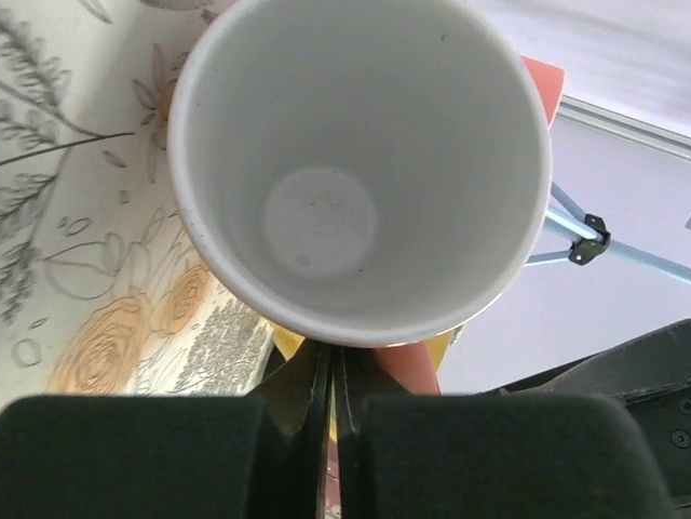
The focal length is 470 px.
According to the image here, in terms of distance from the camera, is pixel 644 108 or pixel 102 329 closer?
pixel 102 329

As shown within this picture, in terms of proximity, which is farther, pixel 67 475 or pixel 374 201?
pixel 374 201

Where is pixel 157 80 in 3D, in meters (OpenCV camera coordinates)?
(-0.042, -0.040, 0.103)

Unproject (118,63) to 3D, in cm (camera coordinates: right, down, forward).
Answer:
(-4.4, -3.8, 8.9)

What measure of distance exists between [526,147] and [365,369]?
0.203 feet

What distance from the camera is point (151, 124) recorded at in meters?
0.11

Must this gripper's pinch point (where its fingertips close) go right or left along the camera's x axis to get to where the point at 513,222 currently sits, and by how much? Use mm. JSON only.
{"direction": "right", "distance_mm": 42}

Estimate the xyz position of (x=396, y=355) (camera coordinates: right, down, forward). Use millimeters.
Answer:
(13, 23, 113)

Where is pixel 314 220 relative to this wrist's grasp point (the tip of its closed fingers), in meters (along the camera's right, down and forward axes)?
(-0.006, -0.033, 0.002)

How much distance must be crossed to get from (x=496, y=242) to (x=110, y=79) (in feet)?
0.29

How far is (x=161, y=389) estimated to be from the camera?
6.79 inches

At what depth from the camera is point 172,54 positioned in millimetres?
104

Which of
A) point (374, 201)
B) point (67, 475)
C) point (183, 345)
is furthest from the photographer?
point (183, 345)

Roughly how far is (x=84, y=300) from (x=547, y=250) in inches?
23.90

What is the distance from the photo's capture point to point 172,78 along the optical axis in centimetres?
10.7

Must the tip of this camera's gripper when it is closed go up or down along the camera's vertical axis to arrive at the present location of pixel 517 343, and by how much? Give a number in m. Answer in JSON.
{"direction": "down", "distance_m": 0.139}

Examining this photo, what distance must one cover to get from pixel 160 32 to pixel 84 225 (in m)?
0.04

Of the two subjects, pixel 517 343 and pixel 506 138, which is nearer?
pixel 506 138

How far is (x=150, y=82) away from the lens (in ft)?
0.33

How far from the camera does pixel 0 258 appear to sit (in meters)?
0.08

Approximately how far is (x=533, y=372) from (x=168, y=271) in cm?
87.4

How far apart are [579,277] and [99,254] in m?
0.89

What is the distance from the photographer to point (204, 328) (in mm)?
191

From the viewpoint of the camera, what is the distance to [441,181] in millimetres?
126

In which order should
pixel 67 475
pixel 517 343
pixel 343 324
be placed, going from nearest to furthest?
pixel 67 475 → pixel 343 324 → pixel 517 343

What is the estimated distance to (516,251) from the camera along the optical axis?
0.335ft

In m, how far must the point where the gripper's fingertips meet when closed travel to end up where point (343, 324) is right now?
0.06
